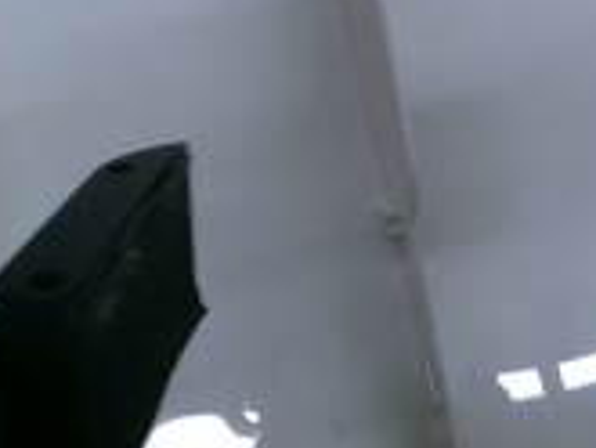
Looking through the camera, point 153,52 is about 0.249 metres away.
The scene depth at point 189,424 is 0.259 metres.
Along the camera's viewing axis, point 540,417 is 0.251 metres out.
